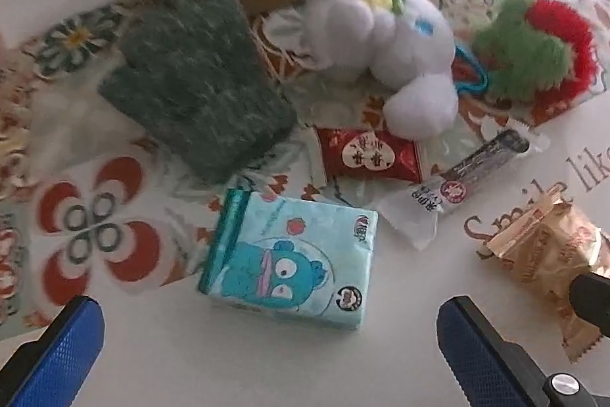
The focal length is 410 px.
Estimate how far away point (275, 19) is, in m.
0.29
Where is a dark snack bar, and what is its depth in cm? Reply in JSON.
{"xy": [472, 169], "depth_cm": 19.1}
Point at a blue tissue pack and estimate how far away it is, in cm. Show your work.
Pixel: (292, 261)
Opposite edges: (213, 241), (370, 272)
Apparent span = √((370 − 213)² + (272 − 241)²) = 160 px
Actual span ≈ 6.9 cm
Depth = focal length × actual span ÷ apparent span = 410 × 6.9 ÷ 160 = 17.7 cm
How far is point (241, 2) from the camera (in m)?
0.27
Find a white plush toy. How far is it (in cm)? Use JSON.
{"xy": [397, 47], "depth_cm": 19.9}
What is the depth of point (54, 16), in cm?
35.0
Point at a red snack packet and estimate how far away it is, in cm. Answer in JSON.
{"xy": [371, 152], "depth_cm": 20.0}
